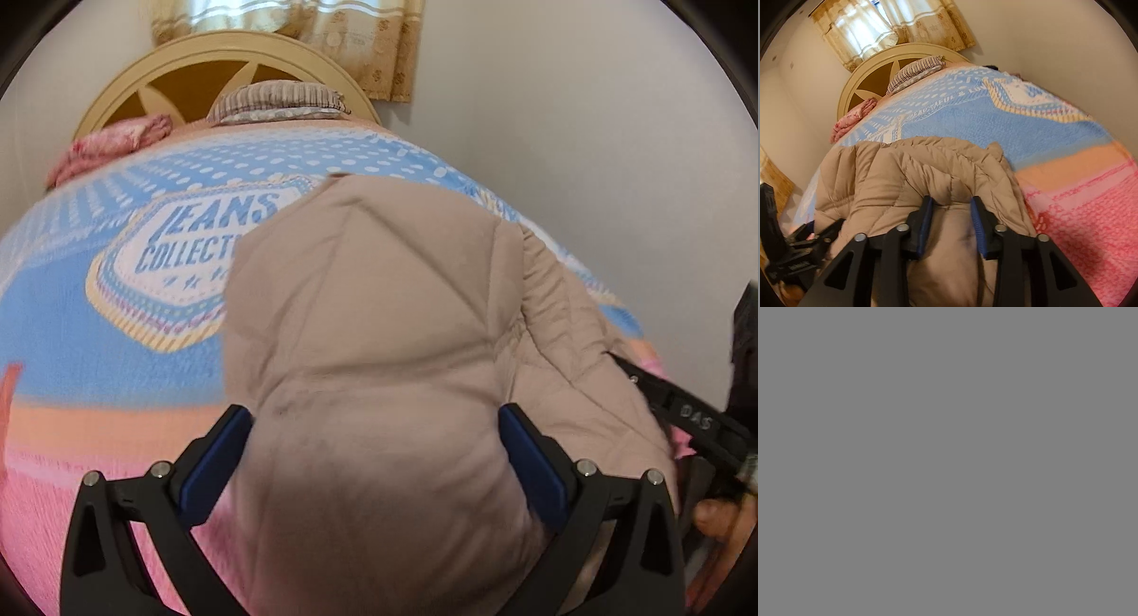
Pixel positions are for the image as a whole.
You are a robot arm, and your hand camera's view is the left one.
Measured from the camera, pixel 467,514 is 0.081 m away.
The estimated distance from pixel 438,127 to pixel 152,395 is 1.972 m.
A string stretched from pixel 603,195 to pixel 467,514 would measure 1.346 m.
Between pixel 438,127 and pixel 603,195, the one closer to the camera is pixel 603,195.
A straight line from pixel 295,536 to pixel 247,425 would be 0.047 m long.
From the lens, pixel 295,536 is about 0.078 m away.
